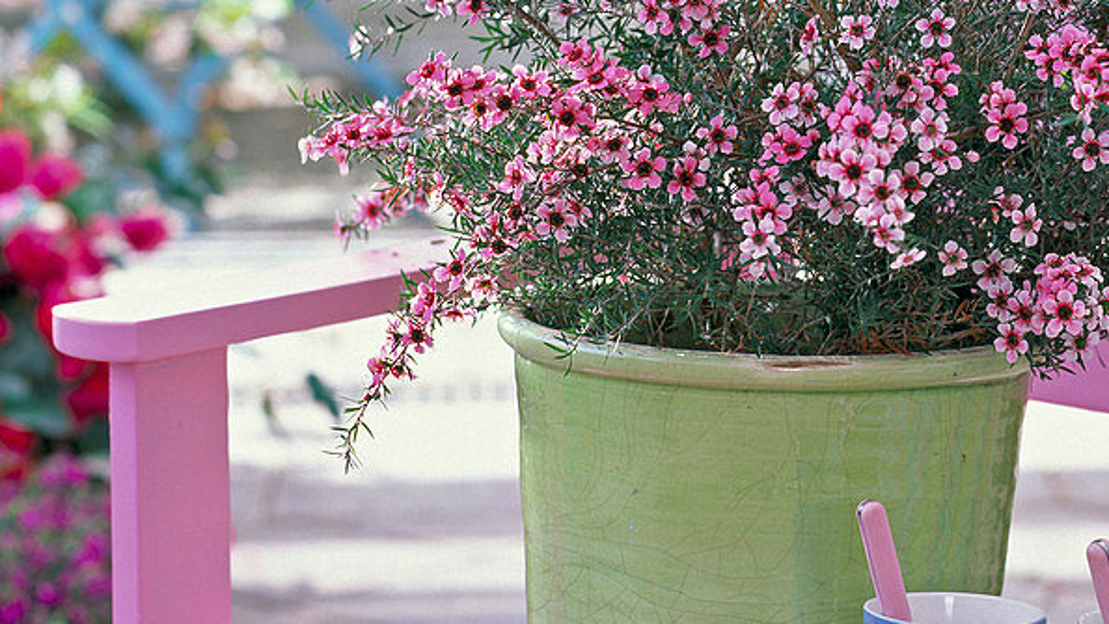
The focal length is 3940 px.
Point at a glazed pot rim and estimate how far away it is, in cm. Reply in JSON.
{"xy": [748, 364], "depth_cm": 188.2}
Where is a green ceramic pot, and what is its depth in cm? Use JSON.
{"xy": [737, 570], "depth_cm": 190.8}
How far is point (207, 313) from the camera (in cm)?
208.1
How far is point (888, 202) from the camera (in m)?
1.78
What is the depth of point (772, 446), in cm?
189.5
